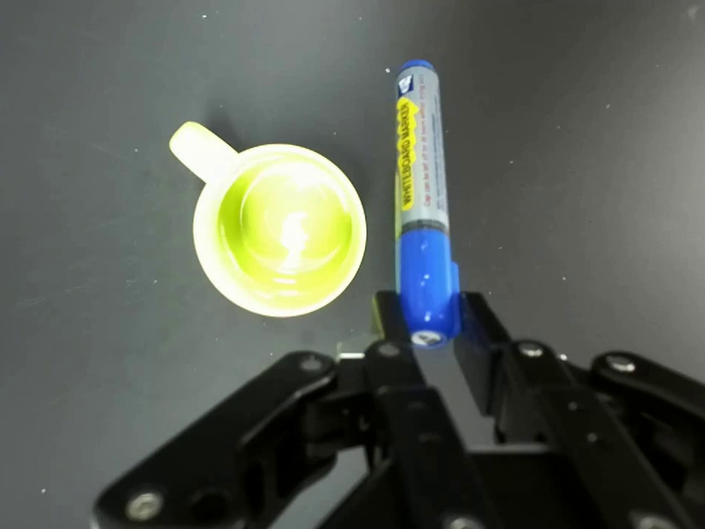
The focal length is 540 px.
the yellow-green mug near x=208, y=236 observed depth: 26.5 centimetres
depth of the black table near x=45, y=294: 37.0 centimetres
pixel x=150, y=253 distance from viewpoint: 36.7 centimetres
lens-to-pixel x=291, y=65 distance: 34.8 centimetres
